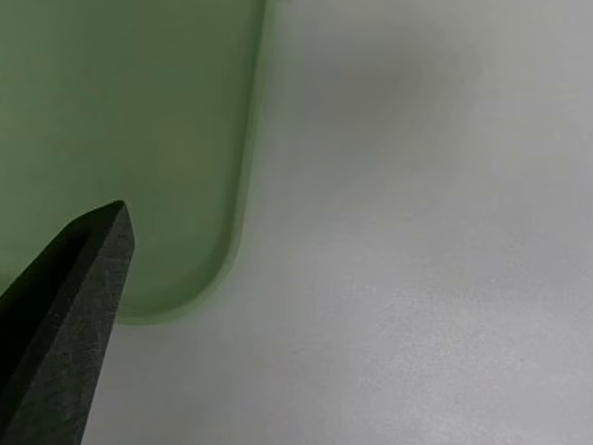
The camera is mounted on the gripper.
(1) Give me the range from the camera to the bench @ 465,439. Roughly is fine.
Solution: About 25 centimeters
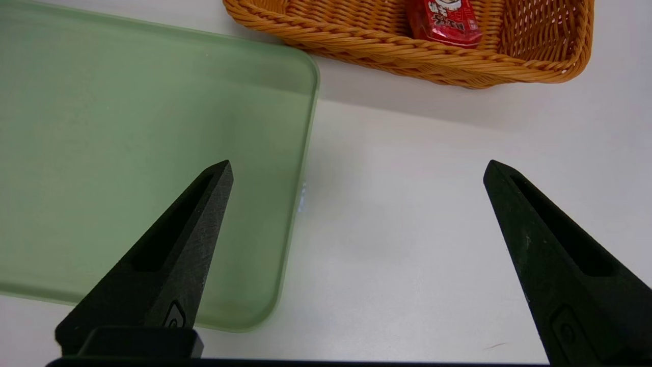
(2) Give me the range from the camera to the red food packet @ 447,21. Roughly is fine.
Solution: About 28 centimeters
